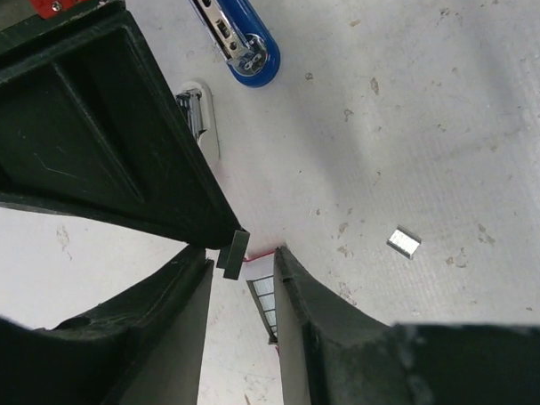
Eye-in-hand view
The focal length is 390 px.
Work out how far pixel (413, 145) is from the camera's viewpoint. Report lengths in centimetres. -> approx. 24.8 centimetres
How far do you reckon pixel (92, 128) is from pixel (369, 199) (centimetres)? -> approx. 19.8 centimetres
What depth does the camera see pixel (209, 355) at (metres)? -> approx. 0.343 metres
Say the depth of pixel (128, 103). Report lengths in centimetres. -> approx. 11.0 centimetres
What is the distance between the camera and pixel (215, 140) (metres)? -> approx. 0.302 metres
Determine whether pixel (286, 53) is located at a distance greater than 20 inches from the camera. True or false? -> false
